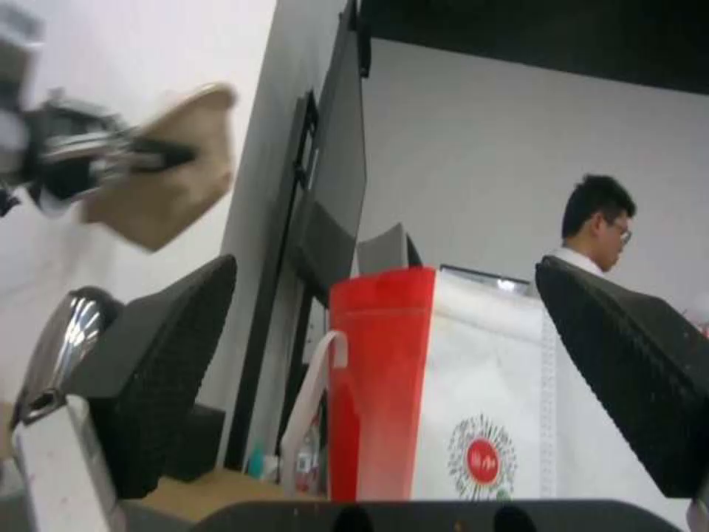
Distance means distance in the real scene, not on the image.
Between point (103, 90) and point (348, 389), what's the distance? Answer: 1.04 meters.
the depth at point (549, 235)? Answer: 2.79 meters.
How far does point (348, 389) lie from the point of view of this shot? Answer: 0.31 meters.
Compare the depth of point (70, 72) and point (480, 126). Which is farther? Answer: Point (480, 126).
